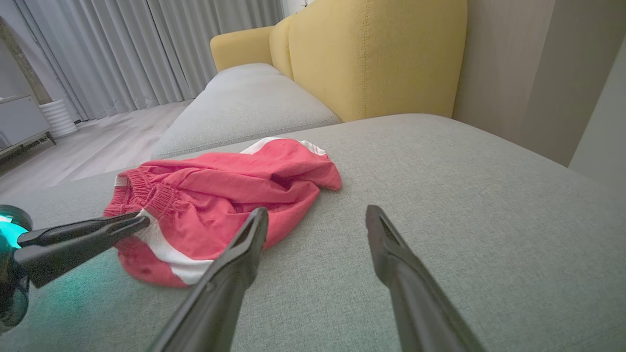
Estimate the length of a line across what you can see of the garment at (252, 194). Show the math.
True size ≈ 21.0 cm
Edges: (134, 234), (335, 167)
Apparent size = sqrt((335 - 134)^2 + (234 - 167)^2) = 212 px
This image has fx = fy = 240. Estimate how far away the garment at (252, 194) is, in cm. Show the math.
Depth = focal length * true size / apparent size = 240 * 21.0 / 212 = 23.8 cm
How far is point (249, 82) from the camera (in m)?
1.234
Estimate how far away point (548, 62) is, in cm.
48.2
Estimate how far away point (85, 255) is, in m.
0.170
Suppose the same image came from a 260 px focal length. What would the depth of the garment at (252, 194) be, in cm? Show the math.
Depth = focal length * true size / apparent size = 260 * 21.0 / 212 = 25.8 cm
